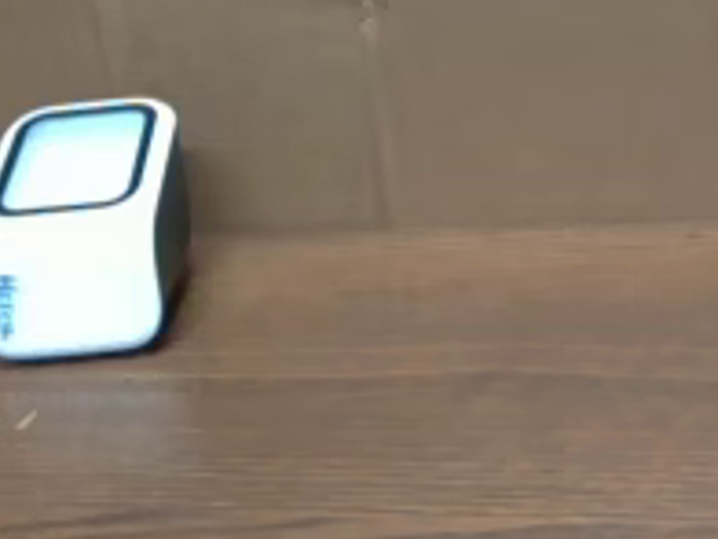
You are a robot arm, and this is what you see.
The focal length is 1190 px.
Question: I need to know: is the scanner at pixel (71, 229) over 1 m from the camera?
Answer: no

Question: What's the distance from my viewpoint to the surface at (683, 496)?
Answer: 0.406 m or so.

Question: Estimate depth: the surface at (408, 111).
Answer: 0.627 m.

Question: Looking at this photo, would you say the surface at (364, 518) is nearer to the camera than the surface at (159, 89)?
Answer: yes

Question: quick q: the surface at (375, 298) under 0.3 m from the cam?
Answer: no

